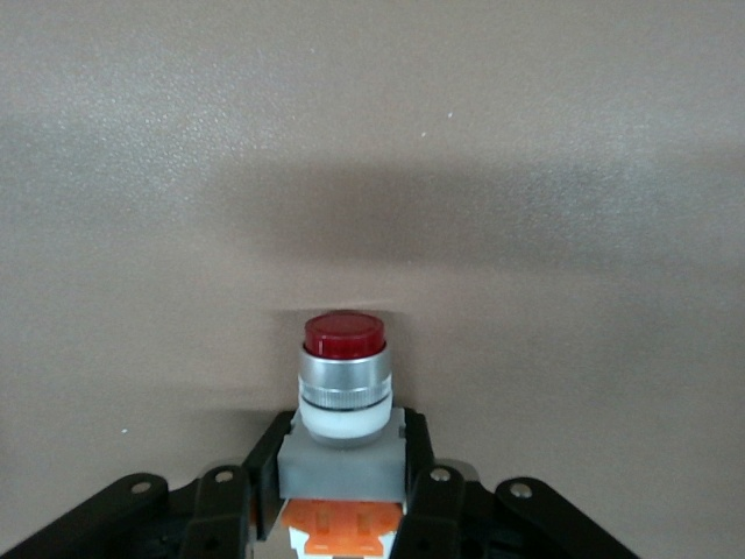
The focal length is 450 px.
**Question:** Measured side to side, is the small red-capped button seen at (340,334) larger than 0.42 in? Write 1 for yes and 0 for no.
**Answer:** 1

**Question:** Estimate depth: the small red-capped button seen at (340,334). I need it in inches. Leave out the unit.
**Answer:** 5.2

